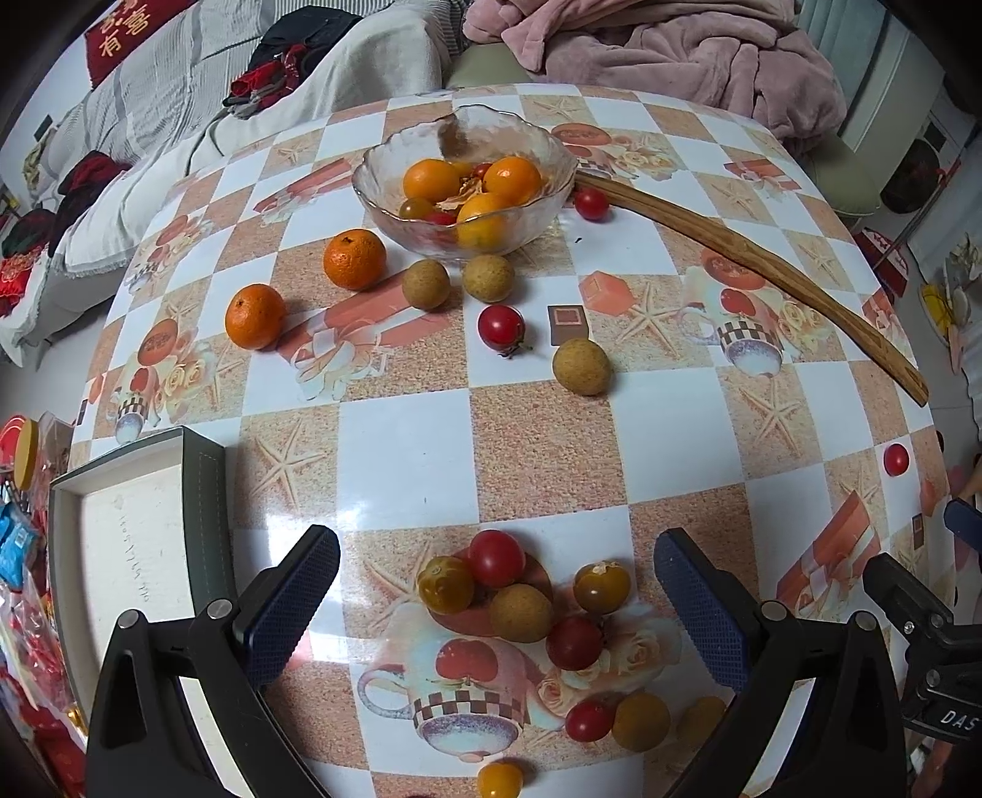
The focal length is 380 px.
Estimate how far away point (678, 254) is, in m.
0.206
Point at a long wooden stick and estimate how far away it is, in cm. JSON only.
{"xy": [704, 231], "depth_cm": 20.3}
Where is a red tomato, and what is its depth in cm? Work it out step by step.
Location: (496, 558)
Edge pixels: (471, 570), (520, 545)
Size in the image = sqrt((520 - 471)^2 + (570 - 545)^2) = 55 px
Physical size ≈ 2.1 cm
Distance from the camera = focal length * physical size / size in the image = 380 * 2.1 / 55 = 14.5 cm
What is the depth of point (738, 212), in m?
0.224
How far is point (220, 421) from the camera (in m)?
0.180
